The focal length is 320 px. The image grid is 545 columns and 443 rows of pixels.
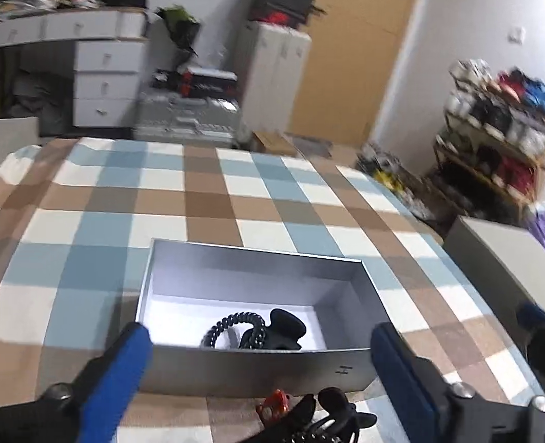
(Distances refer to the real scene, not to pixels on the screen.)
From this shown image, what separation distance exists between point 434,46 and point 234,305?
7.814 feet

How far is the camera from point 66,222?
304 millimetres

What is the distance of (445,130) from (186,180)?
5.199 ft

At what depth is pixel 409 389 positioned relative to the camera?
0.074 metres

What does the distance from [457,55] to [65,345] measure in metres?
2.355

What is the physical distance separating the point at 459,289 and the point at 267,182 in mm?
342

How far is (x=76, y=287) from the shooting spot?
23.8 centimetres

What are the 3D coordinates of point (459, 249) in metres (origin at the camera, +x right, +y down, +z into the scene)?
(0.333, 0.045, 0.492)

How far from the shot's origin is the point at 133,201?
372 mm

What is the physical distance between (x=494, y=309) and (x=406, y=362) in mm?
450

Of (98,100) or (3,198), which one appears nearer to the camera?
(3,198)

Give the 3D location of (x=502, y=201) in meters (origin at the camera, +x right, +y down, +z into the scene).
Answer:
(1.147, -0.122, 1.269)

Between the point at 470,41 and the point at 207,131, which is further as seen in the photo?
the point at 470,41

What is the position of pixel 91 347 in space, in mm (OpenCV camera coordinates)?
(-138, 94, 198)

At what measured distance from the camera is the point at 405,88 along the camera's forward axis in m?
2.139

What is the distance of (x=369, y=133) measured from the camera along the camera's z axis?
2446 millimetres

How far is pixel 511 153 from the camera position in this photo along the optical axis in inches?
45.34

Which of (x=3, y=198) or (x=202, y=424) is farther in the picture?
(x=3, y=198)

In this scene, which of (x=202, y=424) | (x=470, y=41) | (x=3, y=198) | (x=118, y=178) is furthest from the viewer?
(x=470, y=41)

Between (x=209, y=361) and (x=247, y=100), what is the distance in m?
1.539

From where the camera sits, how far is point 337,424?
15.7cm

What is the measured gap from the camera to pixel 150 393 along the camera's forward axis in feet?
0.604

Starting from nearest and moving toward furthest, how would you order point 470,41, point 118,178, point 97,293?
point 97,293
point 118,178
point 470,41
